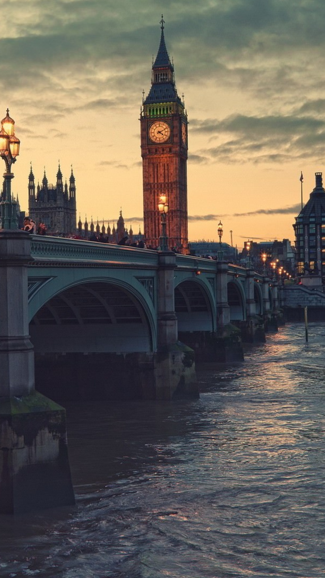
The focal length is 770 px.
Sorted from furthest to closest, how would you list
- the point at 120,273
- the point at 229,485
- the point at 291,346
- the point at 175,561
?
the point at 291,346
the point at 120,273
the point at 229,485
the point at 175,561

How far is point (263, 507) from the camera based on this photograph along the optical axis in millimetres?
19656

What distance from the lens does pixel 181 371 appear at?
3575cm

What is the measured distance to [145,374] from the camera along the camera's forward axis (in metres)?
35.5

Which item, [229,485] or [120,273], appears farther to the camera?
[120,273]

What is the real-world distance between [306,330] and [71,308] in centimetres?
4474

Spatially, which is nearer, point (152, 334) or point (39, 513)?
point (39, 513)

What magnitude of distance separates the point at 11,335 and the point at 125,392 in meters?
16.2

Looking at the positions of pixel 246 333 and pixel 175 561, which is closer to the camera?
pixel 175 561

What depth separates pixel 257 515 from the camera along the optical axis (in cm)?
1903

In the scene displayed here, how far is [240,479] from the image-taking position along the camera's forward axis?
73.4 ft

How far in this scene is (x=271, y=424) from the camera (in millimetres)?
30703

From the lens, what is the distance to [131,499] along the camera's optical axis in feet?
67.7

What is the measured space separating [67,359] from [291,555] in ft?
67.5

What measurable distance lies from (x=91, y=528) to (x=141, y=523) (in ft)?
4.18

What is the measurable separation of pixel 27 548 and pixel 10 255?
710cm

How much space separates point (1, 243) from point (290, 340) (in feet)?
202

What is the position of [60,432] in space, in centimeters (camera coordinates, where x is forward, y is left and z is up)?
(1938, 257, -360)

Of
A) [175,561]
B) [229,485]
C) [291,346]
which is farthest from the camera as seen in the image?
[291,346]

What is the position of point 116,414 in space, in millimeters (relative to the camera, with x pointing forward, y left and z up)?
(32594, 1930, -5331)

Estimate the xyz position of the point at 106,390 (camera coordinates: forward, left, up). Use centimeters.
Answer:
(3544, 260, -467)

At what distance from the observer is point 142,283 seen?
35.2 metres

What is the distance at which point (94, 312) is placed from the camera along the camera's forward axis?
1406 inches
